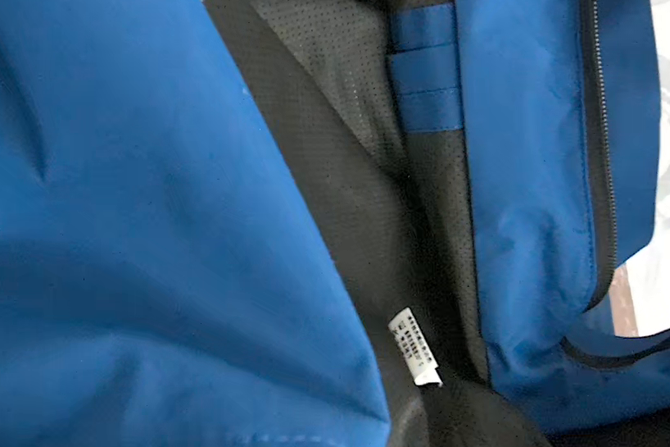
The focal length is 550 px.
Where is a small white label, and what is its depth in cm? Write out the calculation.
Pixel: (416, 348)
Endpoints: (397, 313), (431, 384)
Apparent size = sqrt((431 - 397)^2 + (384 - 313)^2) = 79 px
Real size: about 3.9 cm
Depth = focal length * real size / apparent size = 550 * 3.9 / 79 = 27.2 cm
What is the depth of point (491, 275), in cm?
26.8
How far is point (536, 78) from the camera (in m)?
0.244
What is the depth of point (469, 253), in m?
0.270
